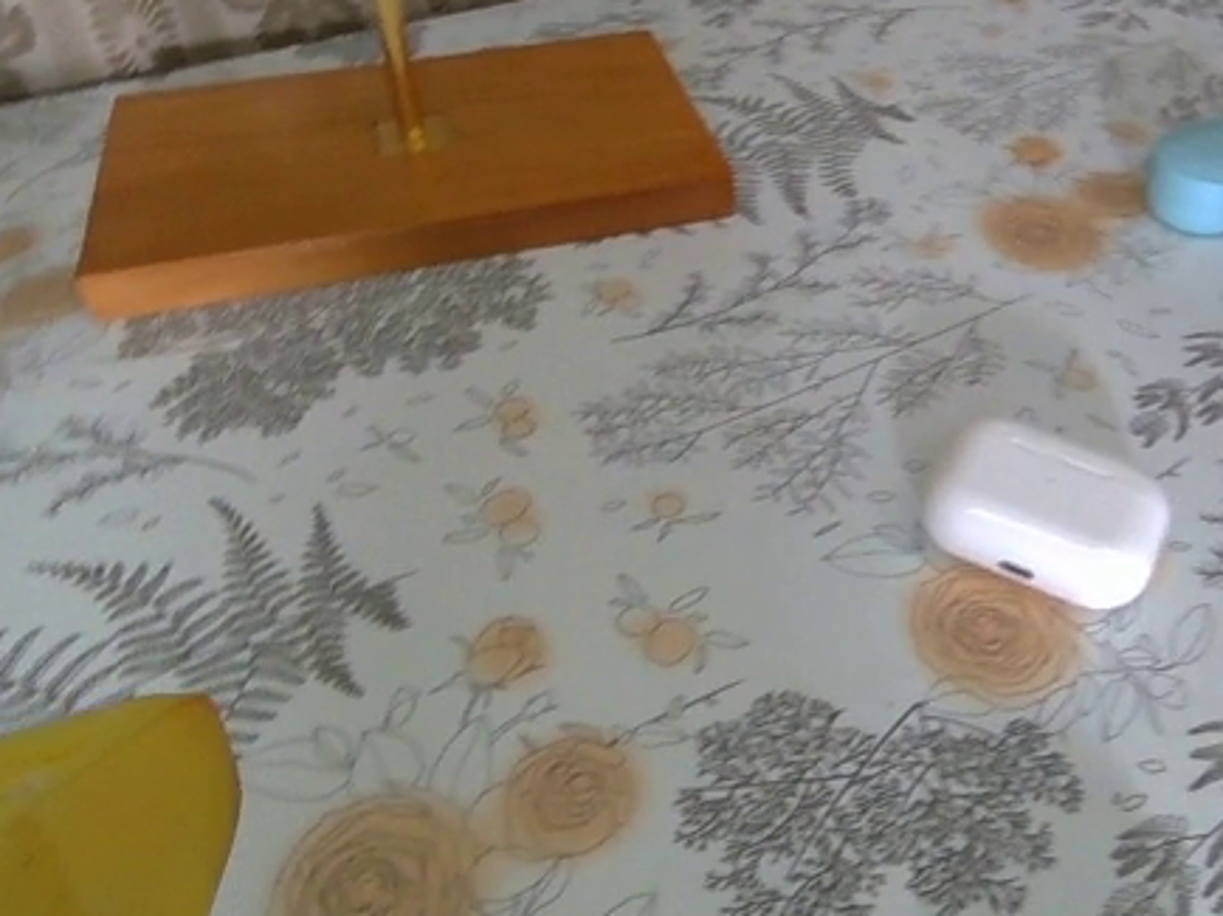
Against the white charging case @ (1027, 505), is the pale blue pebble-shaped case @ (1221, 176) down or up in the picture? Up.
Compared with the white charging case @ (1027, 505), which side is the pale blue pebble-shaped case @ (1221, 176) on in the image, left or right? Right.
